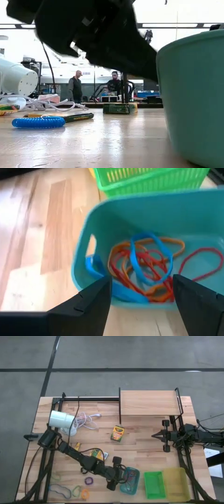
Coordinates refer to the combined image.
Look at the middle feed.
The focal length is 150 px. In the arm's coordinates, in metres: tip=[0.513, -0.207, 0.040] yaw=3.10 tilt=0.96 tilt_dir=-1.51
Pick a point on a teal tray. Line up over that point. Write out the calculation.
Teal tray: pixel (166, 214)
Spot straight below the gripper: (146, 298)
Gap right in the picture ≈ 0.027 m
Gap up in the picture ≈ 0.078 m
Picture right, in the arm's axes = (cos(yaw), sin(yaw)) = (cos(3.10), sin(3.10)) = (-0.999, 0.042)
Picture up, in the arm's axes = (-sin(yaw), cos(yaw)) = (-0.042, -0.999)
Move = gap right · picture right + gap up · picture up = 0.027 · (-0.999, 0.042) + 0.078 · (-0.042, -0.999) = (-0.030, -0.077) m
New position = tip + move = (0.513, -0.207) + (-0.030, -0.077) = (0.483, -0.284) m
Length of the move = √((-0.030)² + (-0.077)²) = 0.083 m
Lined up before moving (within 0.02 m)? 0.083 ≥ 0.02, so no
